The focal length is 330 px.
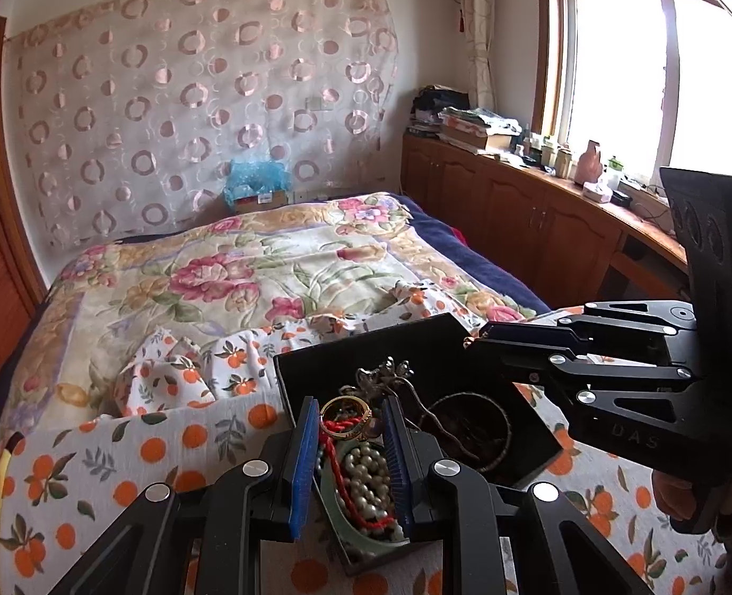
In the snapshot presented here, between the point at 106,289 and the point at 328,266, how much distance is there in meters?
0.724

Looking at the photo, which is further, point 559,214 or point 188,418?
point 559,214

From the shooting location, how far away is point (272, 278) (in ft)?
2.895

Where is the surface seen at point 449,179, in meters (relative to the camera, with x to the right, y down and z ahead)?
(0.485, -0.691, 1.779)

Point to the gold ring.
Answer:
(345, 423)

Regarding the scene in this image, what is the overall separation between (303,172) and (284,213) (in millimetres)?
785

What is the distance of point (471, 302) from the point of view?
0.832 metres

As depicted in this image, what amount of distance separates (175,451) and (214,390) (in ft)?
1.214

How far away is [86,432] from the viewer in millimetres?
172

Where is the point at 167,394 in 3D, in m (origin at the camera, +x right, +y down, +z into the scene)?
(-0.338, 0.160, 0.464)

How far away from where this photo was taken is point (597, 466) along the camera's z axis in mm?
182

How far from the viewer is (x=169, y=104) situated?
1.288 metres

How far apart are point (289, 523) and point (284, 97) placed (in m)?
1.992

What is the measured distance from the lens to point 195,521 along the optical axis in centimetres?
5.4

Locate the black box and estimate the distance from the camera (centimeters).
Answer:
(436,352), 22.7 centimeters

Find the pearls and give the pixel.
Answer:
[365,476]

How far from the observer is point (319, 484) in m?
0.128

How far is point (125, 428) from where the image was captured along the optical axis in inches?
7.25

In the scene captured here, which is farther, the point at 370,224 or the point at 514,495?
the point at 370,224

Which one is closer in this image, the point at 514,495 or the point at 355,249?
the point at 514,495
